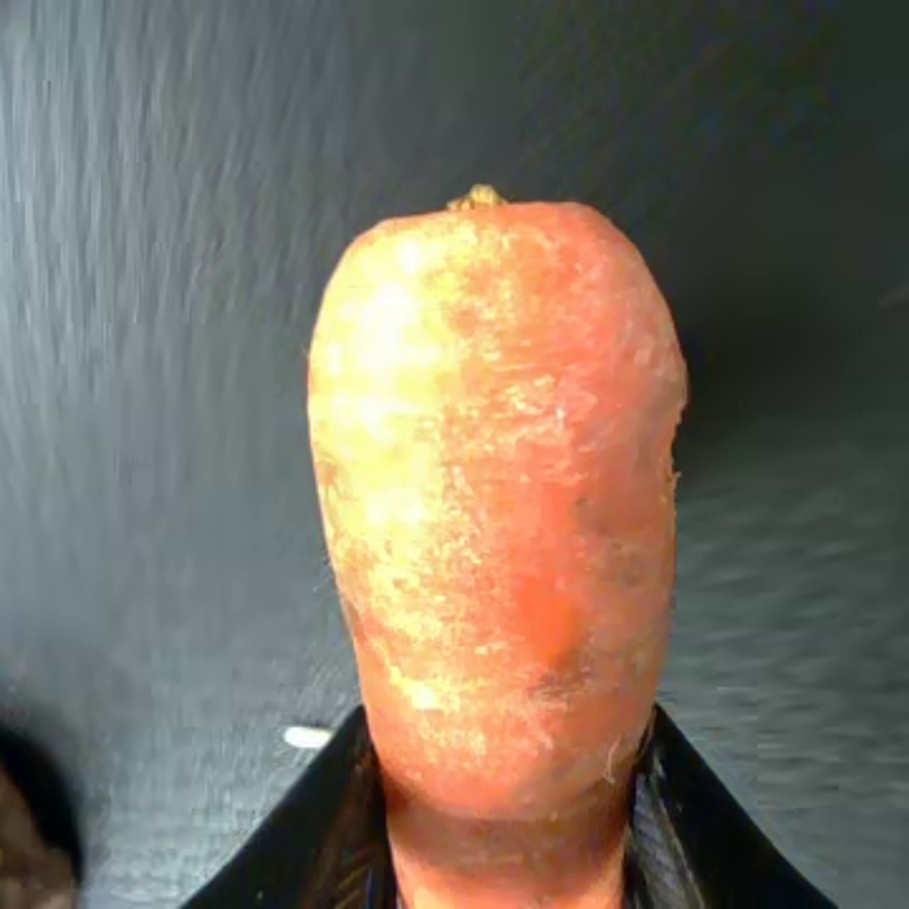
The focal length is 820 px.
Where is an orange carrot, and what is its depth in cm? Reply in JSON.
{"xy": [496, 362], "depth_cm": 6.3}
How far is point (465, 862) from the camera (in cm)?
7.7
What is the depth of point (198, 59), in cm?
11.0
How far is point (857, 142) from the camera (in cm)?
10.9
